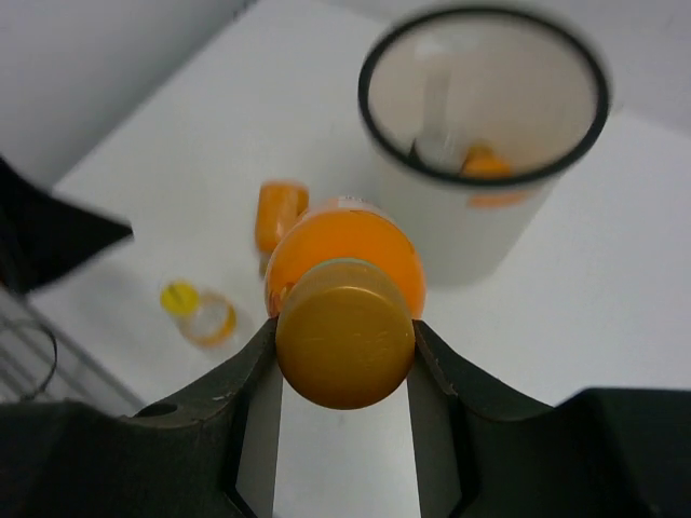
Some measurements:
Which is at less depth: the spot at [659, 245] or the spot at [391, 248]? -> the spot at [391, 248]
What is the depth value of the spot at [227, 414]? Roughly is fine. -> 7 cm
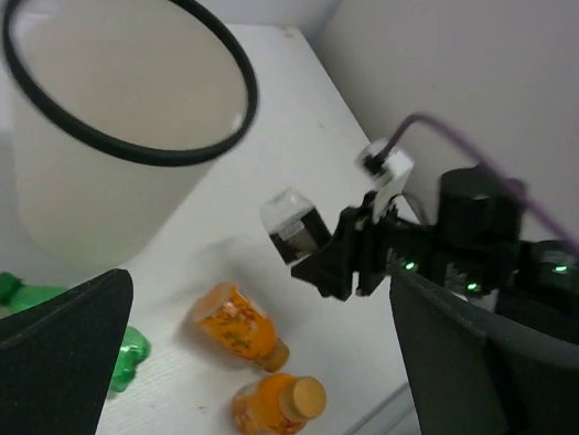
Which is at less depth: the spot at [49, 433] or the spot at [282, 402]? -> the spot at [49, 433]
What is the depth value of the spot at [508, 267]? Roughly is fine. -> 37 cm
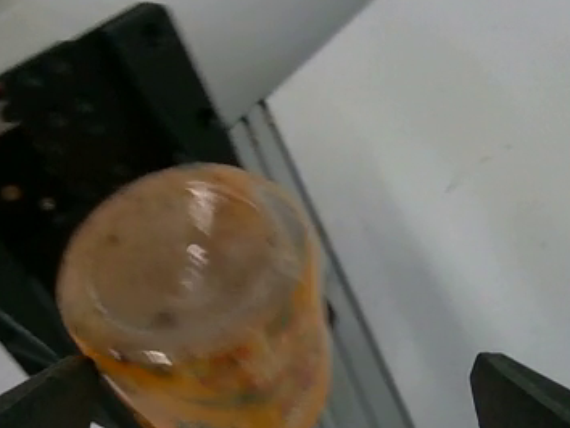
Which is at less depth: the spot at [5, 358] or the spot at [421, 319]? -> the spot at [421, 319]
What is the depth value of the spot at [511, 251]? Roughly is fine. -> 46 cm
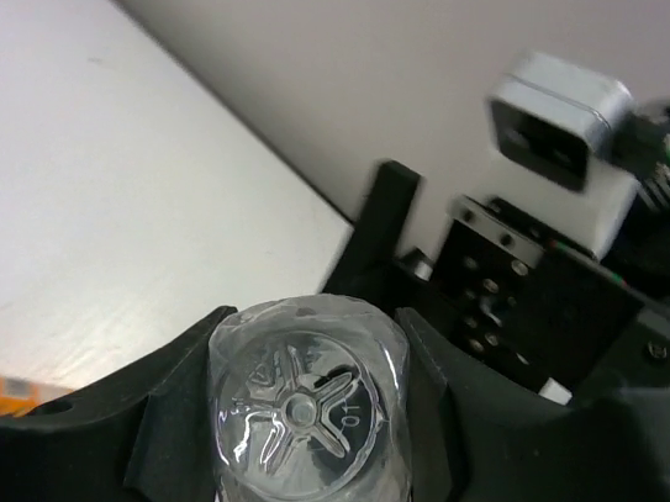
Which is at less depth: the spot at [417, 285] or the spot at [56, 126]? -> the spot at [417, 285]
What is the depth value of the spot at [649, 126]? Roughly is fine. -> 18 cm
